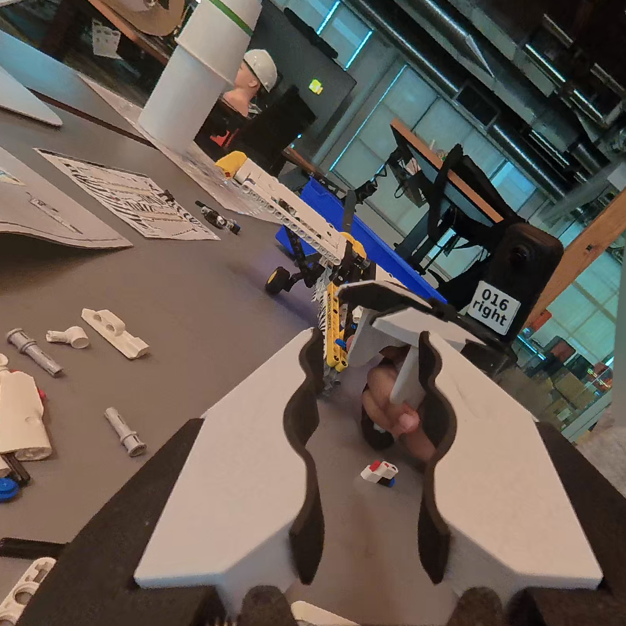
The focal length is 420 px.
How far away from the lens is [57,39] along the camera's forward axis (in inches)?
91.83

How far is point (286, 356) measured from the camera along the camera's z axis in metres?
0.119

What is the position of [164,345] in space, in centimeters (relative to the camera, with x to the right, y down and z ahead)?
(-8.6, 2.3, 26.9)

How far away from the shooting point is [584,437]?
30.9 centimetres

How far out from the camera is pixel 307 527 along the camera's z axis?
0.222ft

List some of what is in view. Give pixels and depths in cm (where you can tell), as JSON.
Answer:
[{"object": "blue bin", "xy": [365, 239]}, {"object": "sticker sheet", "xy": [134, 196], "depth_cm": 44.8}, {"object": "grey table", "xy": [204, 309], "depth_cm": 34.4}]

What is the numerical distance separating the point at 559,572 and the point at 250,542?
49 mm

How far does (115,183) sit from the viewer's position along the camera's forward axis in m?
0.448

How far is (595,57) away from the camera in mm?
3810

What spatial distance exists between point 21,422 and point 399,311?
0.161m

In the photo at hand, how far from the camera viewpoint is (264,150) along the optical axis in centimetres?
269.4

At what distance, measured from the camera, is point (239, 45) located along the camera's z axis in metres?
0.683

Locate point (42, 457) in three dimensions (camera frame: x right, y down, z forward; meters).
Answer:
(-0.094, 0.053, 0.159)

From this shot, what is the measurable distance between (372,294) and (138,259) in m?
0.192
